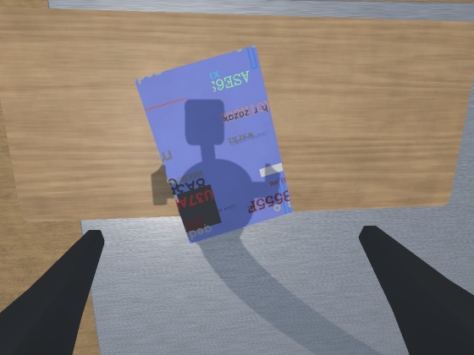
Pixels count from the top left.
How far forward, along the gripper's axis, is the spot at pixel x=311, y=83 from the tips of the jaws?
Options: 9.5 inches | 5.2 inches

9.5 inches

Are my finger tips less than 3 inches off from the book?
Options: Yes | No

No

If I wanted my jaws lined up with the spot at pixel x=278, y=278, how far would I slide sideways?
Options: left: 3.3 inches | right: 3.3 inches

right: 3.3 inches

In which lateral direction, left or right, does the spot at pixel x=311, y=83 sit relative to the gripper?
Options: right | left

right

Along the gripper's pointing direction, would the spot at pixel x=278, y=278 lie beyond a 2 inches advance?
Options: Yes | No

Yes

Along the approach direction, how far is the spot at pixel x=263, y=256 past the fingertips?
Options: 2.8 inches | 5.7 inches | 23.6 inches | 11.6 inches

5.7 inches

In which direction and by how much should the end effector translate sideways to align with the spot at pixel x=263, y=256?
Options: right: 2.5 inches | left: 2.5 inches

right: 2.5 inches

